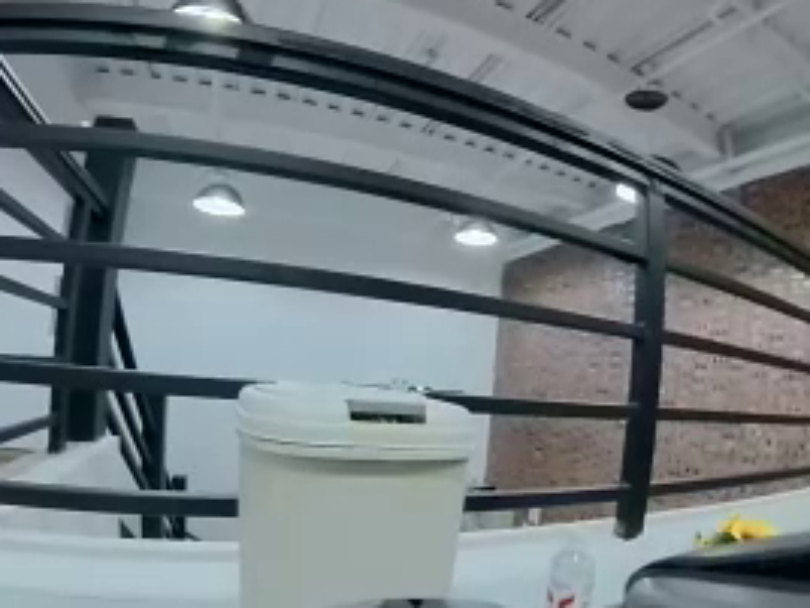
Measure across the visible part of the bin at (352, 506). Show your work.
Real size ≈ 19.5 cm
Edge pixels: (241, 503), (465, 500)
Size in pixels = √((465 - 241)² + (503 - 500)²) = 224 px
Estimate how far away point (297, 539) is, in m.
0.35
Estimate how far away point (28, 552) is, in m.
0.60
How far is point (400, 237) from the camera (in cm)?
487.0
